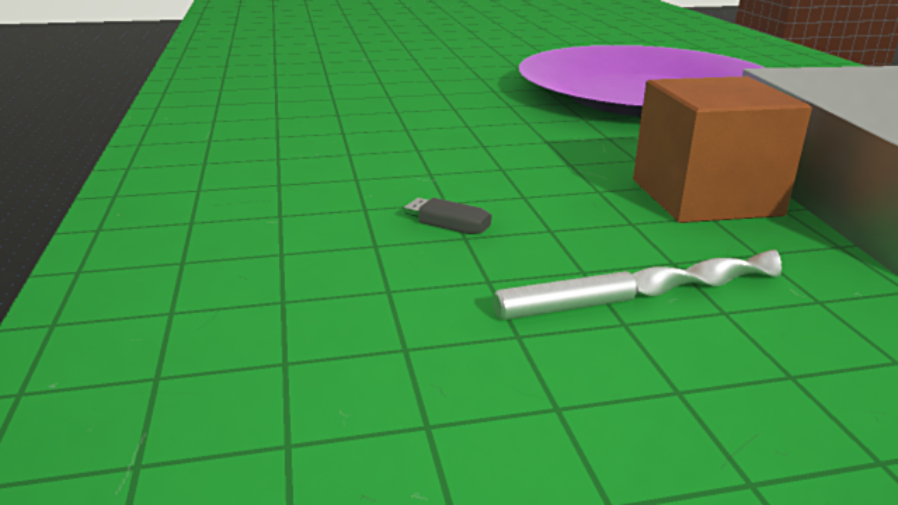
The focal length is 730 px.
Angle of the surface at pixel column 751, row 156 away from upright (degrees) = 0°
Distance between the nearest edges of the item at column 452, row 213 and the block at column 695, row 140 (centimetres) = 9 centimetres
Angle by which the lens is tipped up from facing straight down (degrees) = 63°
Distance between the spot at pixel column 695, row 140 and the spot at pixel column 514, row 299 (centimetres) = 13 centimetres
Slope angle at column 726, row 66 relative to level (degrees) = 19°
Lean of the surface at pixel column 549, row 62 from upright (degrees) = 71°
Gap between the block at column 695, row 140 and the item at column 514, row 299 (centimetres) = 5 centimetres
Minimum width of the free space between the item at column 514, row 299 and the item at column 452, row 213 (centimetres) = 6 centimetres
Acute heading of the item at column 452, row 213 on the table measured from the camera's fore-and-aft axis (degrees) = 63°
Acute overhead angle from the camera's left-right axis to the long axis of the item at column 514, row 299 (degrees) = 17°
